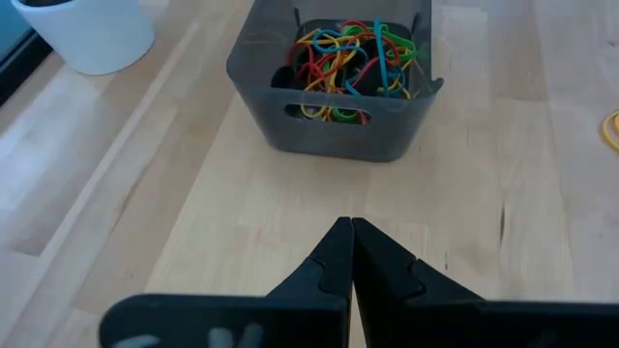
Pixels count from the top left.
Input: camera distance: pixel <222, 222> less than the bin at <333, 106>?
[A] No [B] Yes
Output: A
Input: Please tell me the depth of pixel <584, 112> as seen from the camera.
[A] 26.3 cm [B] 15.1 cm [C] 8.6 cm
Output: A
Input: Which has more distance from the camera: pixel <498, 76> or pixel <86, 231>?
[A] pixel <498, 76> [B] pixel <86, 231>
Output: A
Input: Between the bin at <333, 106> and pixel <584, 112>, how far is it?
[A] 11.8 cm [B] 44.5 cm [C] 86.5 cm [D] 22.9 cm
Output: D
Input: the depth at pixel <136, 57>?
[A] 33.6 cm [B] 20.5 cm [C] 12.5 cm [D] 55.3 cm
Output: A
